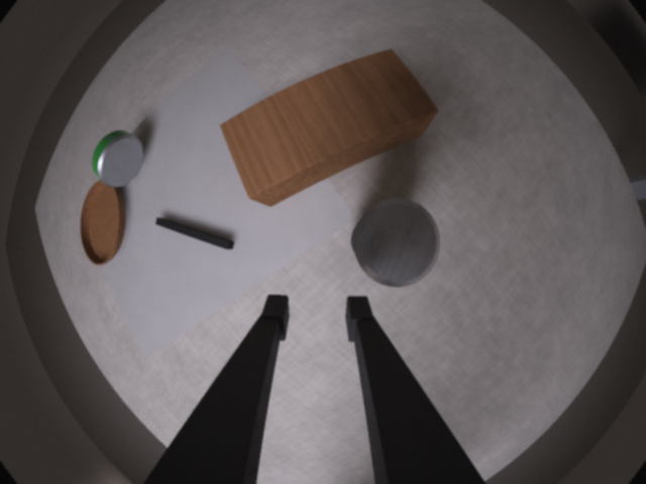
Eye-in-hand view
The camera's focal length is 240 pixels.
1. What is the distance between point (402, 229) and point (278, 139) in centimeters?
14
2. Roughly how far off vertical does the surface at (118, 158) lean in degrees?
0
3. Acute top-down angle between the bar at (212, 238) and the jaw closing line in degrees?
14
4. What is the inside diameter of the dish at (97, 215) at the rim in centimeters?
14
